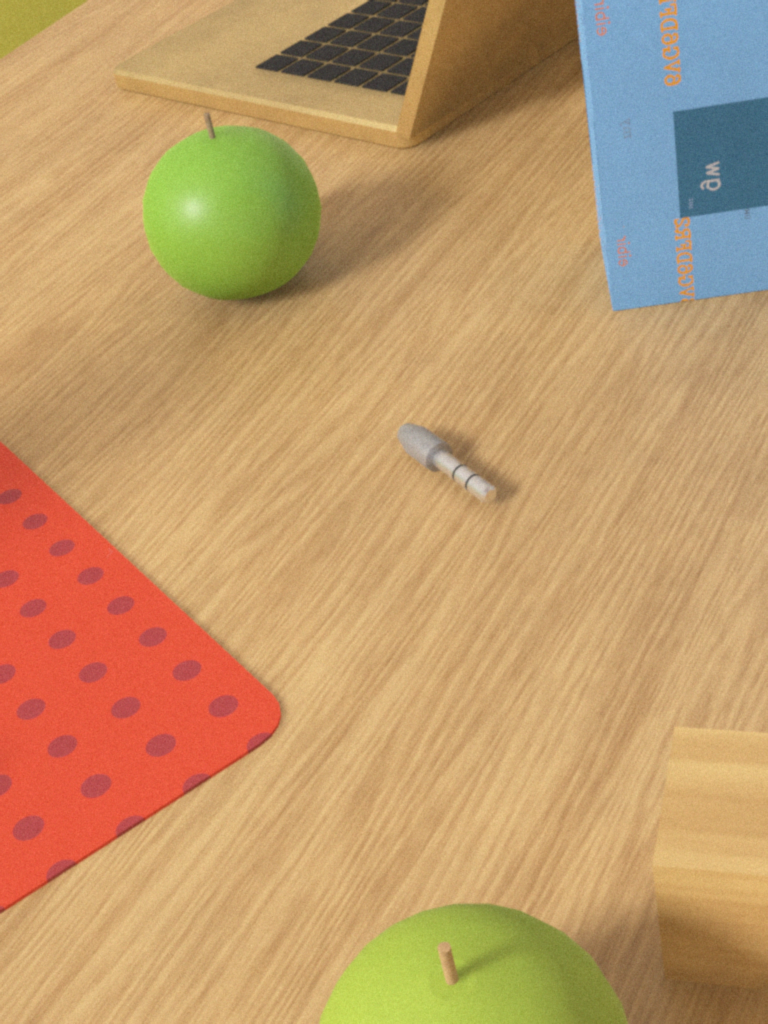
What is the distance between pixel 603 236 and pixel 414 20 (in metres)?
0.293

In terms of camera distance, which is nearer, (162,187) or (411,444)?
(411,444)

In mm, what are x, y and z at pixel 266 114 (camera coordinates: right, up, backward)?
(-59, 200, -784)

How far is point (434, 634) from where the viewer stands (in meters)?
0.466

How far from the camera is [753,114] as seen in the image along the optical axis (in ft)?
1.770

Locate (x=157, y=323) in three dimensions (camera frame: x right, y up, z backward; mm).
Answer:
(-94, 78, -645)

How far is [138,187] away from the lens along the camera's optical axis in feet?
2.473

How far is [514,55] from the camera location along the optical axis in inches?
29.78

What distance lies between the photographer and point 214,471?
553 mm

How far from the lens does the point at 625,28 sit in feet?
1.712

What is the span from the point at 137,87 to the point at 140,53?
31 mm

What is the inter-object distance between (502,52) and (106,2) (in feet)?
1.139

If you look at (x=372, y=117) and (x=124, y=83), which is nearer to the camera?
(x=372, y=117)

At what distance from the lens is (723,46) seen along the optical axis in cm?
52.5

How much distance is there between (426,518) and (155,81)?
0.418m

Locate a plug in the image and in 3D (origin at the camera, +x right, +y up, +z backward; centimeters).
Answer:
(443, 460), at (2.0, 1.7, -52.0)

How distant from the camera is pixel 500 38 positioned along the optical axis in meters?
0.730
